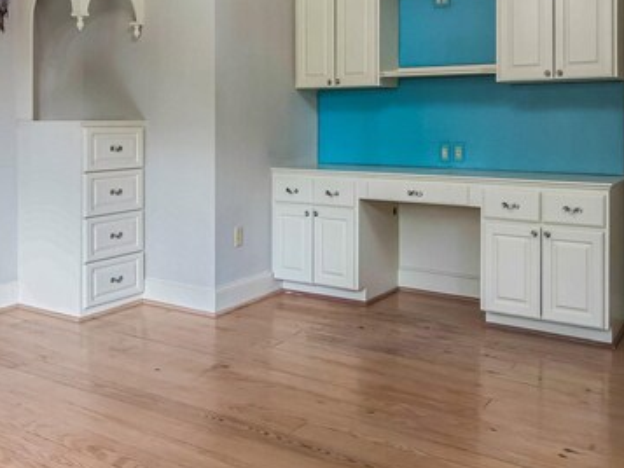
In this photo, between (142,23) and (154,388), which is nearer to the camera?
(154,388)

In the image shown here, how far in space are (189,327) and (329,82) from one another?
1794 mm

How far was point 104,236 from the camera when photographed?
4097mm

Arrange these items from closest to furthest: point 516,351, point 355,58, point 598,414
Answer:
point 598,414 < point 516,351 < point 355,58

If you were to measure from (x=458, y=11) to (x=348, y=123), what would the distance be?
1017 mm

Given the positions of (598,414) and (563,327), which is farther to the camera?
(563,327)

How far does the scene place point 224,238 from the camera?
13.9 feet

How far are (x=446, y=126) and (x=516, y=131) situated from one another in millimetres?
426

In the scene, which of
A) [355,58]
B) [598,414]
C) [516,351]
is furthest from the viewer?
[355,58]

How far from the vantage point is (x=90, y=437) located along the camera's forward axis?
8.48 feet

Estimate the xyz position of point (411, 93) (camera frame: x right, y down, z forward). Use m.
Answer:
(0.64, -0.91, 4.69)

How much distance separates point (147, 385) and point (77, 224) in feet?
4.14

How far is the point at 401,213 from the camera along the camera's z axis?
15.8ft

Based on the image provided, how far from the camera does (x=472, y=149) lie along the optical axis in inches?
179

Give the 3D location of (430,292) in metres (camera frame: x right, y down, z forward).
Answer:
(0.75, 0.37, 4.78)

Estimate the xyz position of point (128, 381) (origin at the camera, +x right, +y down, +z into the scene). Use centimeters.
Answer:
(-79, 63, 313)

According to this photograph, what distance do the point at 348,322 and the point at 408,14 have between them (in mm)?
1987

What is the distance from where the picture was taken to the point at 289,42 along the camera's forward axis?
4.69m

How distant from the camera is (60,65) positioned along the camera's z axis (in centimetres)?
468

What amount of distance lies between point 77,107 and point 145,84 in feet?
2.30

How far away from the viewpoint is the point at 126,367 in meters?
3.30

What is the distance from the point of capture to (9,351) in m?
3.48

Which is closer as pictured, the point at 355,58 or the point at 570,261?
the point at 570,261
